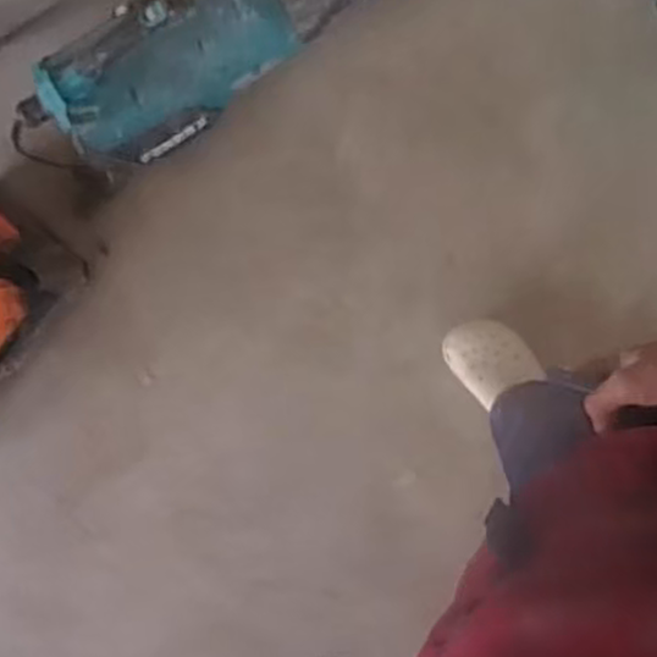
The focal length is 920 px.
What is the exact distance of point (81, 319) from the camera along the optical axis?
4.794 ft

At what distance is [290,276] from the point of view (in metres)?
1.45

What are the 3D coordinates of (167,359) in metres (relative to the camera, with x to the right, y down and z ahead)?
(-0.251, 0.051, 1.476)

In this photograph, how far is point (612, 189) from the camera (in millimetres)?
1354

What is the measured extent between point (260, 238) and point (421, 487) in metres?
0.46

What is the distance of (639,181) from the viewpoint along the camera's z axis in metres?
1.35

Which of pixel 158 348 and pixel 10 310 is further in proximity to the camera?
pixel 158 348

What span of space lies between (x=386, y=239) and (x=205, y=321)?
1.029 feet

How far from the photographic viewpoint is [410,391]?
1424mm

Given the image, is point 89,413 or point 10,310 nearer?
point 10,310

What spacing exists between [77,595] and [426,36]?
1.02 metres

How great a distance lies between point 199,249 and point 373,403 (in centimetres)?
36.1

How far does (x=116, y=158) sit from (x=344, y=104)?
1.139 feet

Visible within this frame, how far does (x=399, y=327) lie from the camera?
1.42m

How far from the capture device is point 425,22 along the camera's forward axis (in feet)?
4.54

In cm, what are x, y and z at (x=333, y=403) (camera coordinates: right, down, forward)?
(1.1, 12.0, 145.7)

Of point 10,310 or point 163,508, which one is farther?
point 163,508

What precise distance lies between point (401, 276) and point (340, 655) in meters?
0.61

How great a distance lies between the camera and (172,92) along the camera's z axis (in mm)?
1342

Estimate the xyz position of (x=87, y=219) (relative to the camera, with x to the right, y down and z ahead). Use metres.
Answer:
(-0.371, -0.167, 1.475)

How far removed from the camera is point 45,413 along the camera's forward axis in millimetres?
1461
